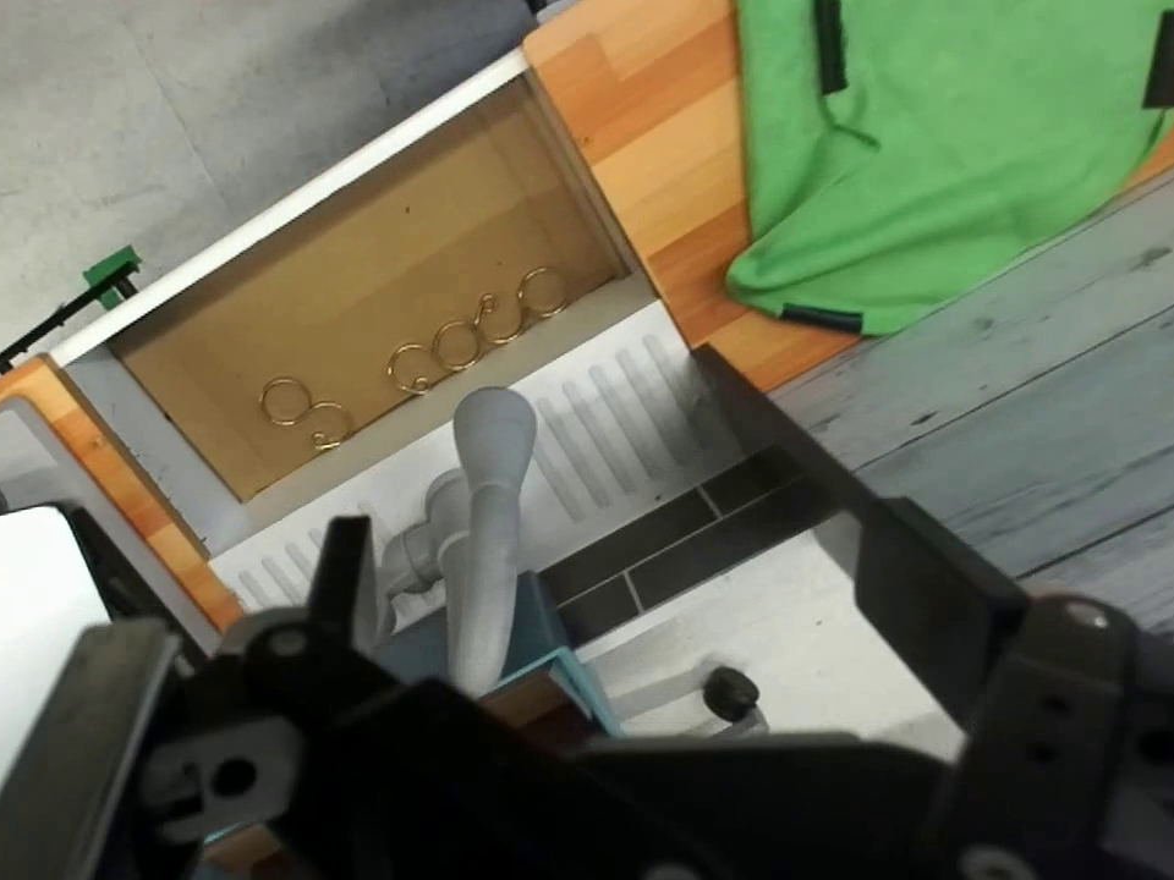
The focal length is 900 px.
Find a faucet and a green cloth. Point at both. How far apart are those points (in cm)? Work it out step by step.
Faucet: at (497, 444), depth ≈ 35.8 cm
Green cloth: at (932, 169), depth ≈ 48.0 cm
Gap in the image plane ≈ 27.7 cm
Depth gap = 48.0 − 35.8 = 12.2 cm
Distance = √(gap in the image plane² + depth gap²) = √(27.7² + 12.2²) = 30.3 cm
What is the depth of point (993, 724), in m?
0.090
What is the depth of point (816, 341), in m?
0.523
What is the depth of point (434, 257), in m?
0.606
